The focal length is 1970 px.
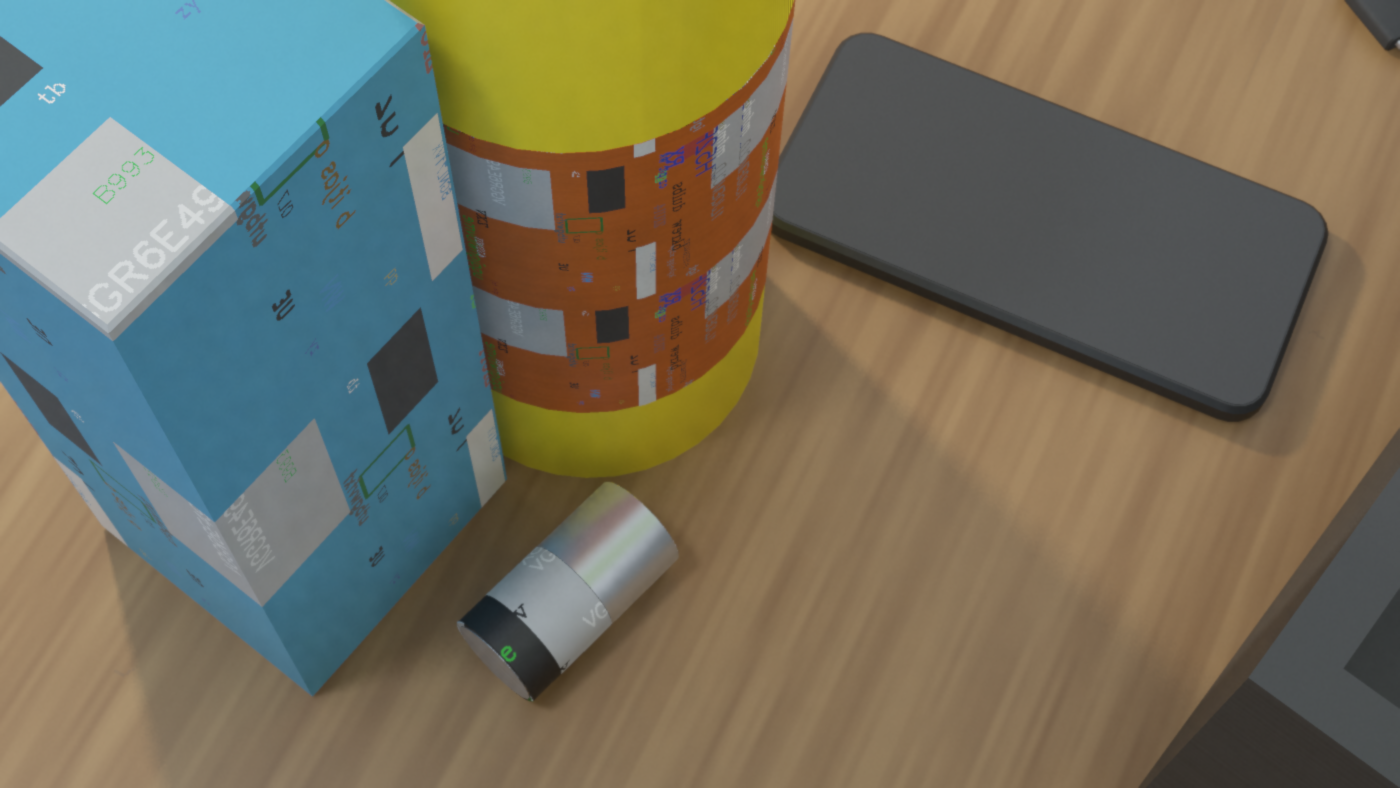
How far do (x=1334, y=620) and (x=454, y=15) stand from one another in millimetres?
192

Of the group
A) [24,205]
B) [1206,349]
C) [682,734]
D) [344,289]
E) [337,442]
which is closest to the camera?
[24,205]

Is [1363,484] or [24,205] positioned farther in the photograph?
[1363,484]

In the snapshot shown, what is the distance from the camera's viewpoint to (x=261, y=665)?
47.9cm

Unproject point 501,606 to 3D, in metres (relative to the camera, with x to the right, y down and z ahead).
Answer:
(-0.046, 0.050, 0.460)

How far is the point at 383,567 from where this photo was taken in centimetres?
46.2

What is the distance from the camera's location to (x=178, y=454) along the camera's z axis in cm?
34.1

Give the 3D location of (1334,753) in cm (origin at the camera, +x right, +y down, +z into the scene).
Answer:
(11.5, 6.5, 35.7)

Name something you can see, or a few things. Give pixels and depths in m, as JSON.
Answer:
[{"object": "box", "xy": [245, 301], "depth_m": 0.329}]

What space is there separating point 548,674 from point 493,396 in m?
0.067

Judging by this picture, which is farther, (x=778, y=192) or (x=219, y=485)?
(x=778, y=192)

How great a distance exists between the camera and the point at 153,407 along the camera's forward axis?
0.324m

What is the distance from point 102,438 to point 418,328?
2.54 inches

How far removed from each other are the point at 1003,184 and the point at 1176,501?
97mm

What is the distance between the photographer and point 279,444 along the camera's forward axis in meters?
0.373

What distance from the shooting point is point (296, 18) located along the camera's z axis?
1.058 feet

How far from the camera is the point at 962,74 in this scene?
1.788 ft

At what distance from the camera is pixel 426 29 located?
336 mm
